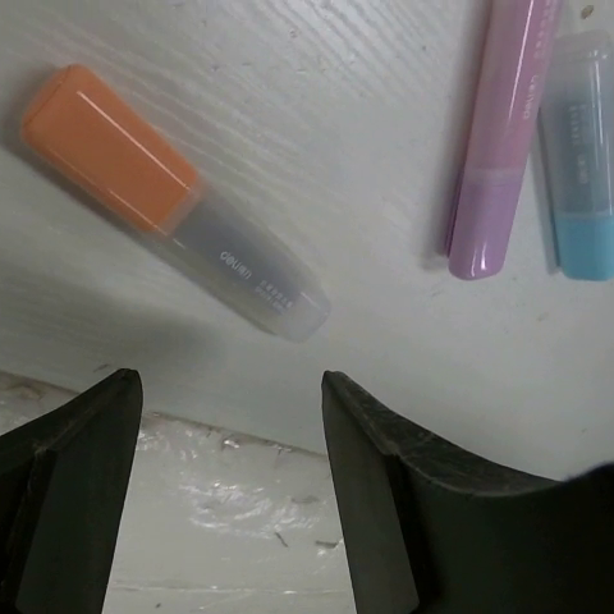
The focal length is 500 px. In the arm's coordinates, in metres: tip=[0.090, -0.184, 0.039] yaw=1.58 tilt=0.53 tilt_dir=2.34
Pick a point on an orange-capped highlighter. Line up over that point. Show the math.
Orange-capped highlighter: pixel (164, 198)
Where the gripper would land: (195, 315)
Gap right in the image ≈ -0.011 m
Gap up in the image ≈ 0.047 m
Image right, in the arm's axes = (cos(yaw), sin(yaw)) = (cos(1.58), sin(1.58)) = (-0.009, 1.000)
Image up, in the arm's axes = (-sin(yaw), cos(yaw)) = (-1.000, -0.009)
Move = gap right × image right + gap up × image up = -0.011 × (-0.009, 1.000) + 0.047 × (-1.000, -0.009) = (-0.047, -0.011) m
Goal = tip + move = (0.090, -0.184) + (-0.047, -0.011) = (0.043, -0.195) m
Length of the move = √((-0.047)² + (-0.011)²) = 0.048 m
Lined up before the move (within 0.02 m)? 0.048 ≥ 0.02, so no
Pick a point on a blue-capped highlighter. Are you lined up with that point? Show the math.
Blue-capped highlighter: pixel (583, 154)
Where the gripper would land: (195, 315)
Gap right in the image ≈ 0.162 m
Gap up in the image ≈ 0.044 m
Image right, in the arm's axes = (cos(yaw), sin(yaw)) = (cos(1.58), sin(1.58)) = (-0.009, 1.000)
Image up, in the arm's axes = (-sin(yaw), cos(yaw)) = (-1.000, -0.009)
Move = gap right × image right + gap up × image up = 0.162 × (-0.009, 1.000) + 0.044 × (-1.000, -0.009) = (-0.045, 0.162) m
Goal = tip + move = (0.090, -0.184) + (-0.045, 0.162) = (0.045, -0.022) m
Length of the move = √((-0.045)² + 0.162²) = 0.168 m
Lined up (within 0.02 m)? 0.168 ≥ 0.02, so no
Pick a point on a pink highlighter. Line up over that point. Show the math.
Pink highlighter: pixel (503, 142)
Where the gripper would land: (195, 315)
Gap right in the image ≈ 0.111 m
Gap up in the image ≈ 0.053 m
Image right, in the arm's axes = (cos(yaw), sin(yaw)) = (cos(1.58), sin(1.58)) = (-0.009, 1.000)
Image up, in the arm's axes = (-sin(yaw), cos(yaw)) = (-1.000, -0.009)
Move = gap right × image right + gap up × image up = 0.111 × (-0.009, 1.000) + 0.053 × (-1.000, -0.009) = (-0.054, 0.111) m
Goal = tip + move = (0.090, -0.184) + (-0.054, 0.111) = (0.036, -0.073) m
Length of the move = √((-0.054)² + 0.111²) = 0.123 m
Lined up before the move (within 0.02 m)? 0.123 ≥ 0.02, so no
